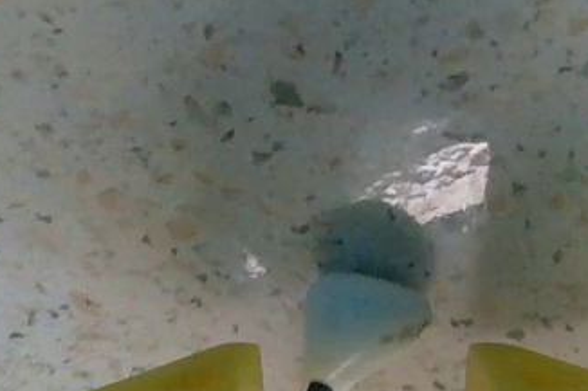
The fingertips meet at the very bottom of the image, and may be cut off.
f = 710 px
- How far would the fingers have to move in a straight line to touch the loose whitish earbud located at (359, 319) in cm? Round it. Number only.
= 1
